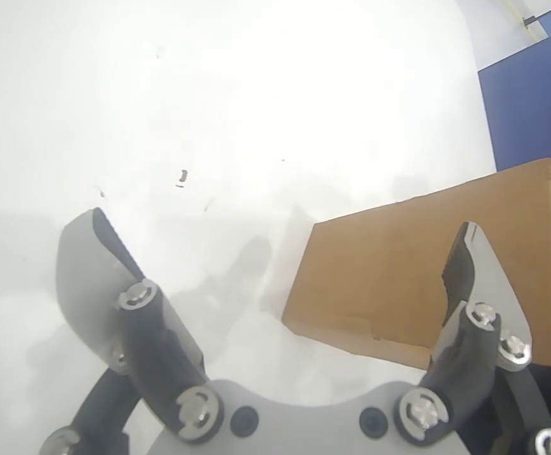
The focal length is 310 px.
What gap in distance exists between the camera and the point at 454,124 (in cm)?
40.7

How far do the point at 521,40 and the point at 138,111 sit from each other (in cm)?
461.6

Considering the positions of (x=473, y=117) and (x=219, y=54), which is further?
(x=473, y=117)

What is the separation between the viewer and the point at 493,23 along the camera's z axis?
2.590 m

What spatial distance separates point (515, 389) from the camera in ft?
0.224

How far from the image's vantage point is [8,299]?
14.2 centimetres

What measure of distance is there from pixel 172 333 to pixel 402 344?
0.330ft

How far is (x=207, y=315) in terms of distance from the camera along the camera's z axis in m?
0.189

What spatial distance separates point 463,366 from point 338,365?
0.612 feet

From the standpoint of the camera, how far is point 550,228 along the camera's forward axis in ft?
0.354

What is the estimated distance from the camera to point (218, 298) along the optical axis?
0.193m

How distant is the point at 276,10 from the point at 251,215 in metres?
0.182

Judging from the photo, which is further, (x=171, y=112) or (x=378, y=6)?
(x=378, y=6)

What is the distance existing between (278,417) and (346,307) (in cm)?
11.4

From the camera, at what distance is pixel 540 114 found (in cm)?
46.7

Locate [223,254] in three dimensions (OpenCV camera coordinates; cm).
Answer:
(-3.2, 1.7, 19.9)

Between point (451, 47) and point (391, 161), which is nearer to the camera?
point (391, 161)

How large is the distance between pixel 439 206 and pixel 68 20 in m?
0.225

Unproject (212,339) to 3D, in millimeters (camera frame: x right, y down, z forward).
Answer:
(-37, 66, 188)

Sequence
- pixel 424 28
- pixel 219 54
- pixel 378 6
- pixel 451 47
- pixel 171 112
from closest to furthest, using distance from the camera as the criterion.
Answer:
pixel 171 112 < pixel 219 54 < pixel 378 6 < pixel 424 28 < pixel 451 47

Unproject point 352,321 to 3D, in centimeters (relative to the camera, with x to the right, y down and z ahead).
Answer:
(4.1, 5.0, 16.0)

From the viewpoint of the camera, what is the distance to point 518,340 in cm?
7.3

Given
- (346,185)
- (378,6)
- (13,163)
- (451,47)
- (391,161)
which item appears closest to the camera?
(13,163)
